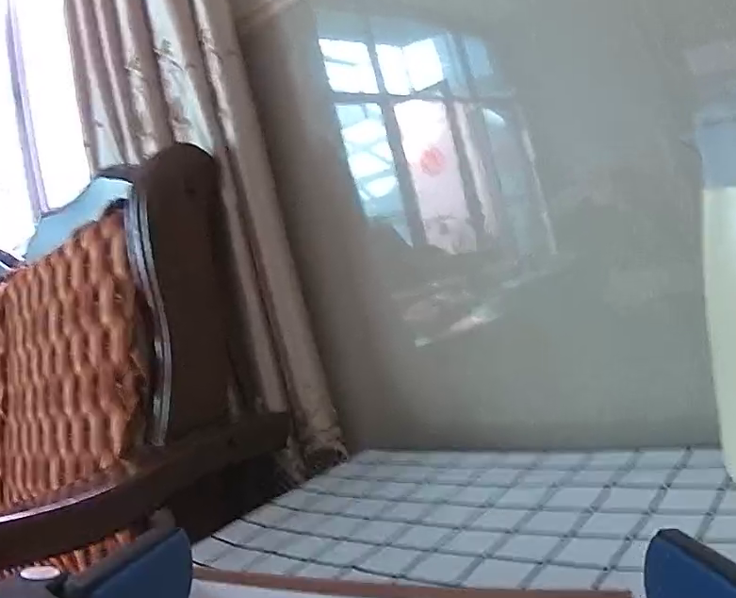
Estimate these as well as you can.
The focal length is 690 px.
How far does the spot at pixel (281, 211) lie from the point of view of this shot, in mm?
842

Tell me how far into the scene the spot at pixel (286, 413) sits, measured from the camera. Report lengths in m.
0.823

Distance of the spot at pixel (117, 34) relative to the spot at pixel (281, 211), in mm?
373

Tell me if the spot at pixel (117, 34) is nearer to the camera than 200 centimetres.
Yep

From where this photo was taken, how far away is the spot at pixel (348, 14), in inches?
29.7

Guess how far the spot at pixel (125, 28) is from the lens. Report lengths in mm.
879

